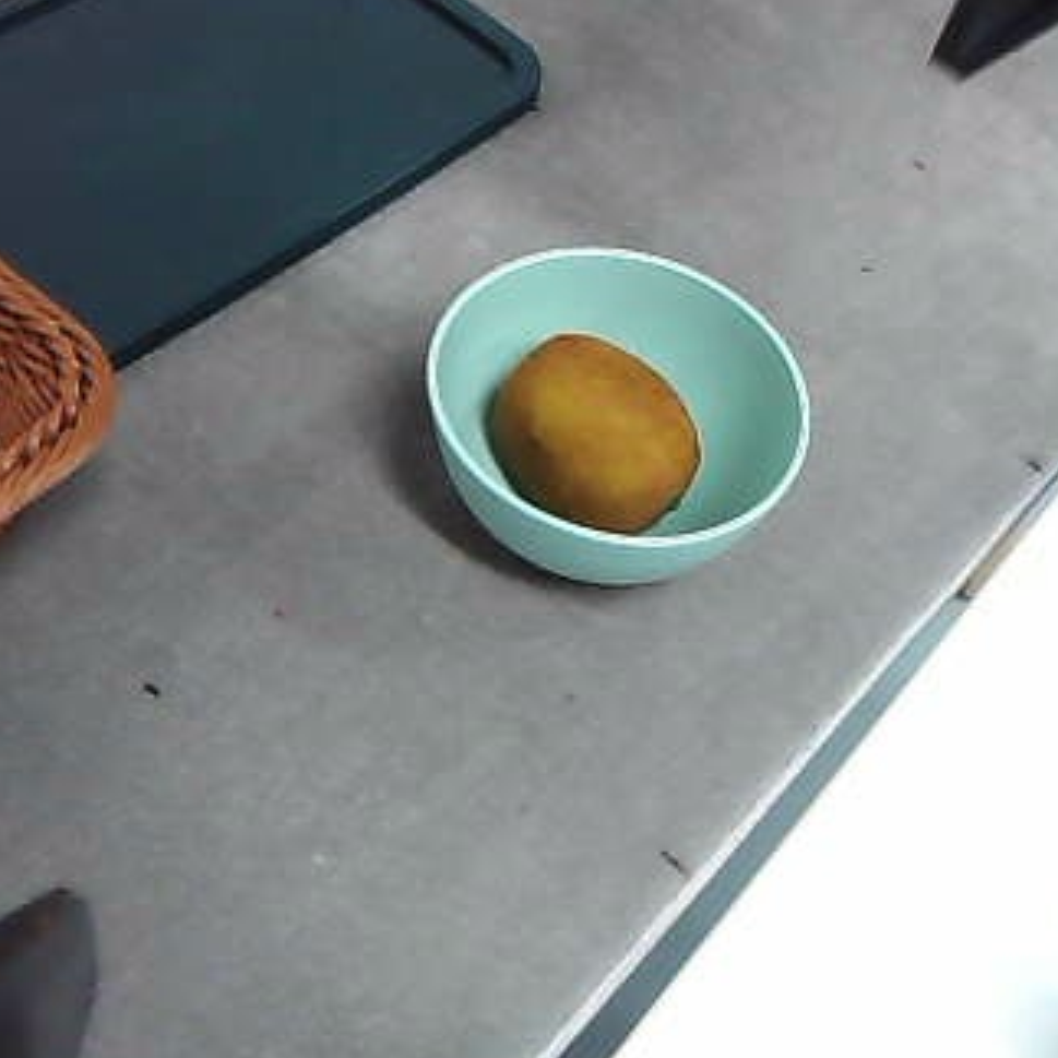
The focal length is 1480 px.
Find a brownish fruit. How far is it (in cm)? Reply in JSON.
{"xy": [594, 434], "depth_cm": 46.3}
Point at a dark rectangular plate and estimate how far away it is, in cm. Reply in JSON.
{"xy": [178, 113], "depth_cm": 55.8}
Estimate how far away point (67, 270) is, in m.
0.505
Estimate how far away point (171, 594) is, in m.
0.448
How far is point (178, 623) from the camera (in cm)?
44.3
